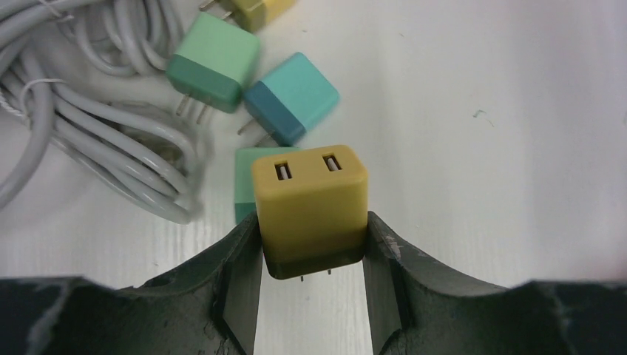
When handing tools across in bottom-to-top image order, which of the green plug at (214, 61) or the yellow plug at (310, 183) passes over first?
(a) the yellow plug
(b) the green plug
(a)
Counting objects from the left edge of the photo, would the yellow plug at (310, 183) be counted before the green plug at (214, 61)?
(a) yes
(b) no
(b)
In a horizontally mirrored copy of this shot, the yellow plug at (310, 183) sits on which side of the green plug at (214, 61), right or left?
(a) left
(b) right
(a)
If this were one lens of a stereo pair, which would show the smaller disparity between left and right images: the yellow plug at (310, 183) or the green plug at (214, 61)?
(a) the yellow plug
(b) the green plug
(b)
